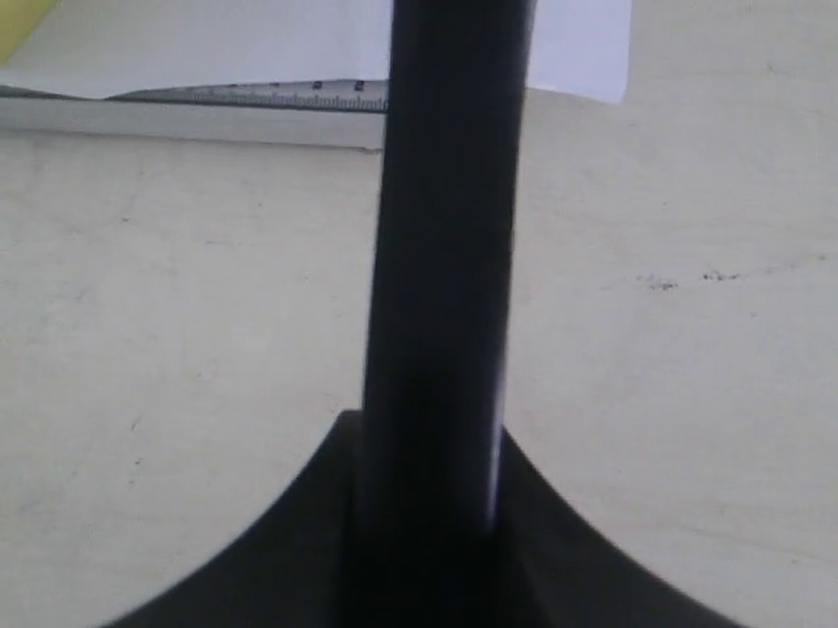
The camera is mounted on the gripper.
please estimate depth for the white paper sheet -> about 0.154m
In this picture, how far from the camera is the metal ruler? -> about 0.153m
